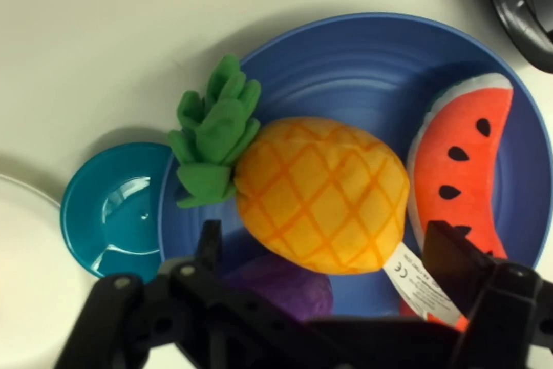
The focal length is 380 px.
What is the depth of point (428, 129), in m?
0.214
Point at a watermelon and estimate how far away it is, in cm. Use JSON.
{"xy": [462, 154], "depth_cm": 20.7}
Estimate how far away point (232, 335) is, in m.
0.090
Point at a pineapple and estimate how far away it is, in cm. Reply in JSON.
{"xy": [323, 195], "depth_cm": 17.5}
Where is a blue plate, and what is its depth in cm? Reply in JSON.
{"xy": [355, 66], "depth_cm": 22.3}
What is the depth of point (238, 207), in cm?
19.3
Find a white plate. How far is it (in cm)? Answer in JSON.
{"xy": [21, 286], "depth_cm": 26.3}
